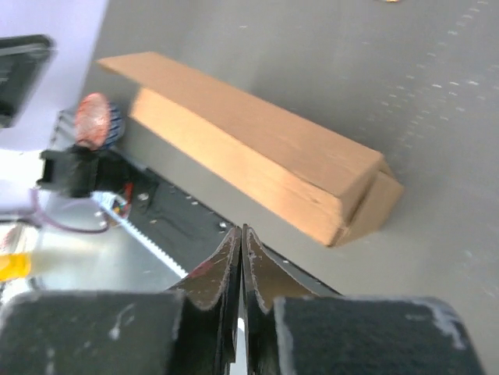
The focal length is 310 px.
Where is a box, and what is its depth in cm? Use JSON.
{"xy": [330, 185], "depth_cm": 18.6}
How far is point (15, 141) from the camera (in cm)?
71.7
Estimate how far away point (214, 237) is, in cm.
49.1
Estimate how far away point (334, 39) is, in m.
0.404
